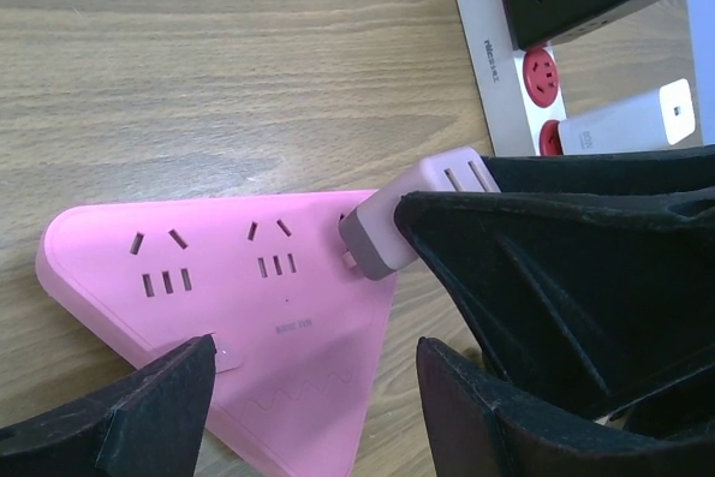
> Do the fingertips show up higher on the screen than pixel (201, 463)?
yes
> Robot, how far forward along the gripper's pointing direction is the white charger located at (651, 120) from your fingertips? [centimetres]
15.0
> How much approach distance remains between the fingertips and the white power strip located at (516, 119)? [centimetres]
18.5
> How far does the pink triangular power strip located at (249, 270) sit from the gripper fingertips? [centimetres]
4.1
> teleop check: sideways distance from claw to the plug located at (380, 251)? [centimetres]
right: 2.2
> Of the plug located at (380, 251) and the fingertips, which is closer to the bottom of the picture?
the fingertips
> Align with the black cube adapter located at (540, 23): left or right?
right
